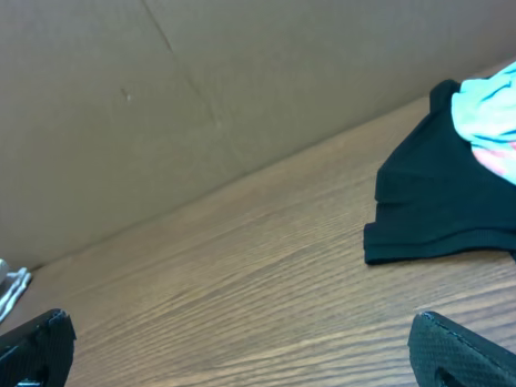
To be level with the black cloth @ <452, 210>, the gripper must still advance 22 centimeters.
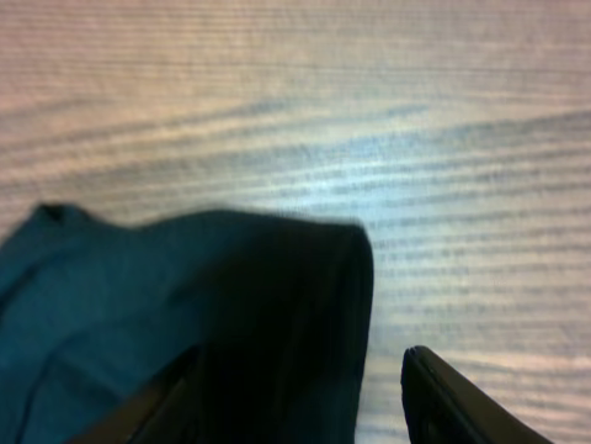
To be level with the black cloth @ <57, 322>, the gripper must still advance 8 centimeters.
